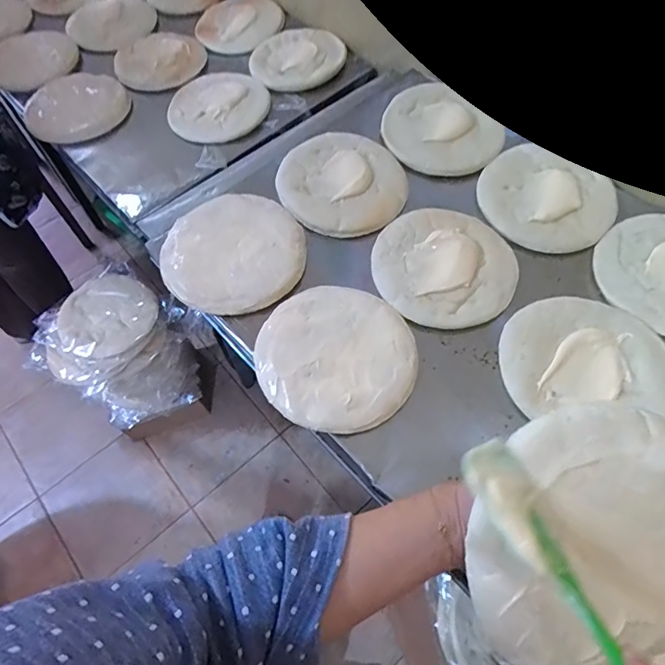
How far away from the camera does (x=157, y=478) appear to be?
135.9 centimetres

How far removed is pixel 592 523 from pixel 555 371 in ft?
1.029

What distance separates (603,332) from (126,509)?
127.9cm

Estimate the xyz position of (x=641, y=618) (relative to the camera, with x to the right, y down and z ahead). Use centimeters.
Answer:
(20.9, 19.4, 32.1)

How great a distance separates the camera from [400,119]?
811mm

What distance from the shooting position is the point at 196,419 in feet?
4.642

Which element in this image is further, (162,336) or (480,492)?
(162,336)

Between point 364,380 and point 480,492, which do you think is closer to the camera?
point 480,492

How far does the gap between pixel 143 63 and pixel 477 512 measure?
1.095m

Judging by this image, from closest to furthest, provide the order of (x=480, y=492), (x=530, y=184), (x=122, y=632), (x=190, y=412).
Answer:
(x=122, y=632) < (x=480, y=492) < (x=530, y=184) < (x=190, y=412)

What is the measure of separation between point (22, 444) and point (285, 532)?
146.0 centimetres

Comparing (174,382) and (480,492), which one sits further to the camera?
(174,382)

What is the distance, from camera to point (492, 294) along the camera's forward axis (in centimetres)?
65.3

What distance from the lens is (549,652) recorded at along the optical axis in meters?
0.315

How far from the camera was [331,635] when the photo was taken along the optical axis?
302 millimetres

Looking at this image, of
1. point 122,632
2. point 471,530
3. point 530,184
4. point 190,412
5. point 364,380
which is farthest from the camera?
point 190,412

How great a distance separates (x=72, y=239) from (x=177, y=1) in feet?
2.886

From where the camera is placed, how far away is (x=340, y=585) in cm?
30.7

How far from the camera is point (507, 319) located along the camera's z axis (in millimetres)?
639

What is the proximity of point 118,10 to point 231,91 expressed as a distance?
0.446m

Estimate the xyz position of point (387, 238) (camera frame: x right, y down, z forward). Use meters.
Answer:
(0.081, -0.139, 0.699)

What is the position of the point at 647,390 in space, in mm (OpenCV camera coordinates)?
(386, 71, 580)

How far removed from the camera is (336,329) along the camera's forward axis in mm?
618
